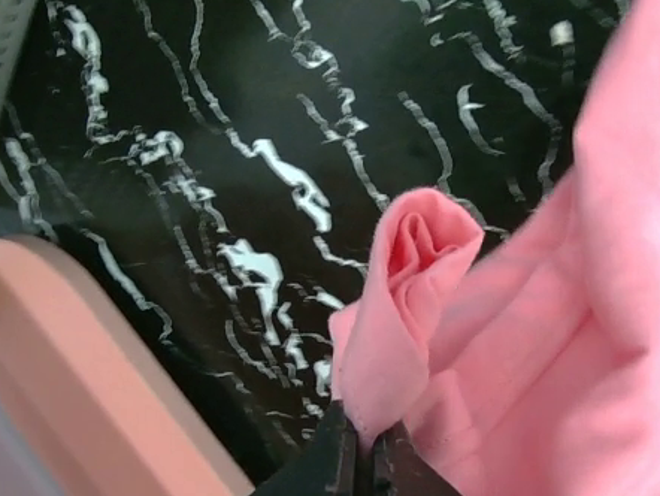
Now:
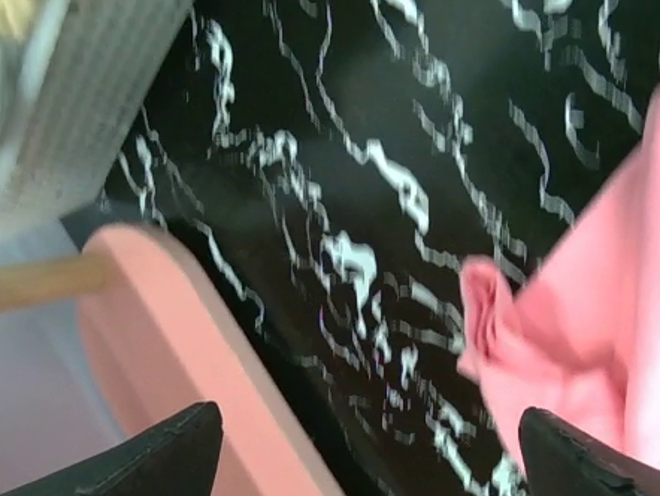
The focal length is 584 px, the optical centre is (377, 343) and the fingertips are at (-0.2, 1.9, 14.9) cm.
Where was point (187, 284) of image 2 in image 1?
[76, 297]
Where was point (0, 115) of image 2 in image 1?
out of view
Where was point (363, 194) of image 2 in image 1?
[257, 193]
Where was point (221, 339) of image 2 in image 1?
[122, 357]
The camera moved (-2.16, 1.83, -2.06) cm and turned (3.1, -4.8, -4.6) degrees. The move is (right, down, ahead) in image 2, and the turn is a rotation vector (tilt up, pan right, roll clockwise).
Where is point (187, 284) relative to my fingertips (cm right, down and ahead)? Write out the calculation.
Match in image 1: (76, 297)
Lens distortion: small
With the camera's turn undone = (76, 297) rotated by (-3.1, 4.8, 4.6) degrees = (140, 309)
Shift in x = 140 - 187 = -47 px
Pixels from centre = 140 - 377 = -237 px
Depth = (focal length · move right - pixels from centre · move ahead) / shift = (584 · (-2.16) - (-237) · (-2.06)) / (-47) = (-1261.44 - 488.22) / (-47) = -1749.66 / (-47) = 37.2 cm
Right of the camera = (x - centre x) · depth / focal length = (187 - 377) · 37.2 / 584 = -12.1 cm
Down from the camera = (y - centre y) · depth / focal length = (284 - 343) · 37.2 / 584 = -3.8 cm
From the fingertips = (right, down, depth) - fingertips = (-12.1, -3.8, 37.2) - (-0.2, 1.9, 14.9) = (-11.9, -5.7, 22.3) cm
Between the fingers? no
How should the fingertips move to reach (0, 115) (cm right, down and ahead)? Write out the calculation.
Match in image 1: out of view, so can't triangulate
Depth ≈ 27.1 cm
Right of the camera ≈ -17.7 cm
Down from the camera ≈ -10.7 cm
From the fingertips = (right, down, depth) - fingertips = (-17.7, -10.7, 27.1) - (-0.2, 1.9, 14.9) = (-17.5, -12.6, 12.2) cm
Between the fingers? no
